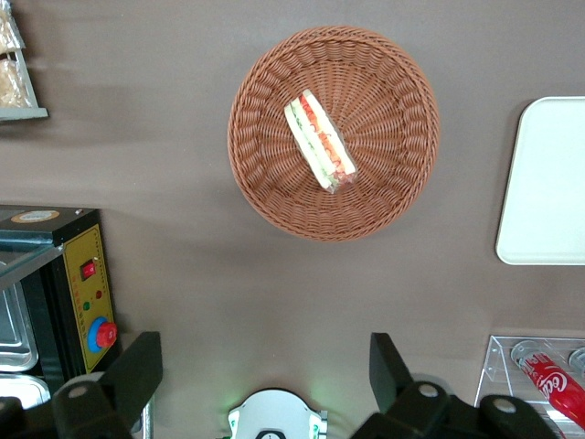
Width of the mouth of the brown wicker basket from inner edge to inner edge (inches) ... 11
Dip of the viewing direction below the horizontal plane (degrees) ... 72
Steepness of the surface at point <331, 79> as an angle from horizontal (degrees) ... 3
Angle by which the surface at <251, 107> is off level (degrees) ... 62
